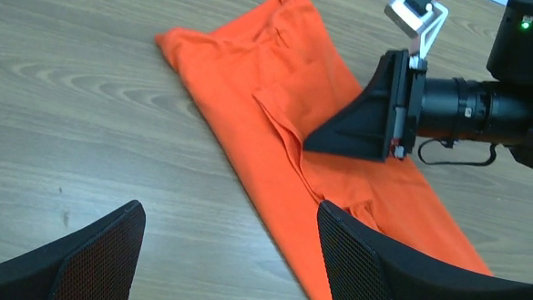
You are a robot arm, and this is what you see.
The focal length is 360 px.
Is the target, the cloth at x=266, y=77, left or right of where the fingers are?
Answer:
right
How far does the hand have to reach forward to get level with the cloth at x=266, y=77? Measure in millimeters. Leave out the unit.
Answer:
253
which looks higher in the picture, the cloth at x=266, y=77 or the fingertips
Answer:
the cloth at x=266, y=77
